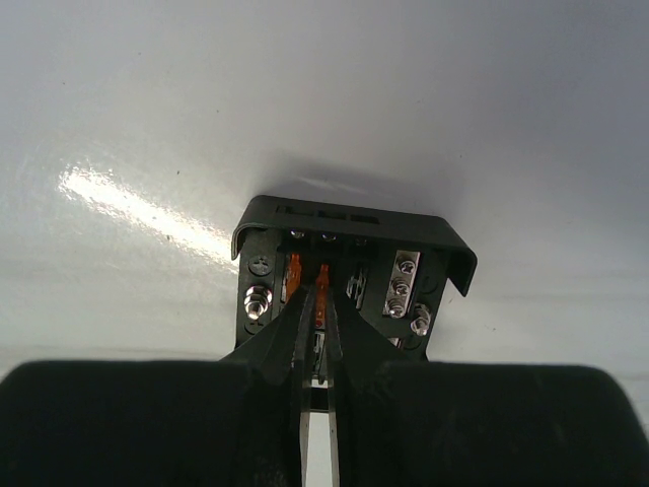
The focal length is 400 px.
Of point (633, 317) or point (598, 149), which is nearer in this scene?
point (598, 149)

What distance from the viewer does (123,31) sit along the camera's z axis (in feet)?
0.449

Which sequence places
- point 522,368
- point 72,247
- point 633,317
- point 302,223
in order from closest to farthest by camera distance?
point 522,368, point 302,223, point 72,247, point 633,317

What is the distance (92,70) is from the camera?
142 millimetres

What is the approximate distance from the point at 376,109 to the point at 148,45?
0.084 metres

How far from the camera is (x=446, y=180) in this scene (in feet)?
0.532

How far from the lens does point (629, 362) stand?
0.683 feet

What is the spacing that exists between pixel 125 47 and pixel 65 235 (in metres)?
0.084

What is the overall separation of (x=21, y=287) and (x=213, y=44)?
14.1cm

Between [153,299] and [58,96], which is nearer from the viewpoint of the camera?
[58,96]

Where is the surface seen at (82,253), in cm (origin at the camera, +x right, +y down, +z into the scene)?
(-10.7, 0.3, 17.3)

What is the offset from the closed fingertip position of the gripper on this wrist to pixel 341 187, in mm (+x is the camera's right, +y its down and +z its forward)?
(11, -42, 14)

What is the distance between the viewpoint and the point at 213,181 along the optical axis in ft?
0.526

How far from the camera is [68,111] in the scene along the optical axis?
148 mm

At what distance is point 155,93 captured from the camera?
14.6 centimetres

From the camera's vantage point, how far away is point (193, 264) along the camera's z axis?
6.97 inches

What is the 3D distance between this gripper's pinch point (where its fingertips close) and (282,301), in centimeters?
1.3

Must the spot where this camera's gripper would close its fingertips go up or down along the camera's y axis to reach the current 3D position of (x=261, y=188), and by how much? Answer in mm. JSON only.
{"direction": "up", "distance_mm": 42}

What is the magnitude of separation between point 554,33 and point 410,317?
116mm

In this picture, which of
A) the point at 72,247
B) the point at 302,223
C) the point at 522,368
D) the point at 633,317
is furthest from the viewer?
the point at 633,317

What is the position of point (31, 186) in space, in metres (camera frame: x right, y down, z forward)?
(-0.120, -0.024, 0.160)

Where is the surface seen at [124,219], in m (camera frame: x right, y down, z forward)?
(-0.086, -0.011, 0.167)

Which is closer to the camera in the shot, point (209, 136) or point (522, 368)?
point (522, 368)

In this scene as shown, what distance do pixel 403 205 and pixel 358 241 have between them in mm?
30

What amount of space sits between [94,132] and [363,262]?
0.114 metres

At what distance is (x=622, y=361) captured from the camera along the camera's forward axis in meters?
0.208

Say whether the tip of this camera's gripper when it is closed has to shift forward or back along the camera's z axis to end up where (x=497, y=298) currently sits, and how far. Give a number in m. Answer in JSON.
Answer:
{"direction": "forward", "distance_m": 0.040}
